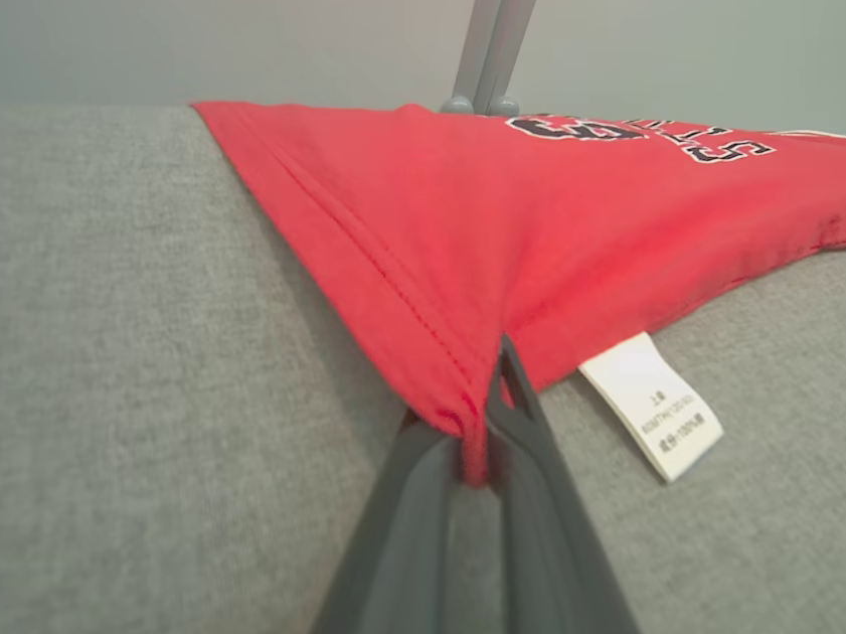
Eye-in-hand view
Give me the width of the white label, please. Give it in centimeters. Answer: ~3.2 cm
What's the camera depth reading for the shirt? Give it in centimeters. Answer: ~15.4 cm
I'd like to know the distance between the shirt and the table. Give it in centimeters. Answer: ~14.4 cm
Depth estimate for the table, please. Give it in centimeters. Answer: ~8.6 cm
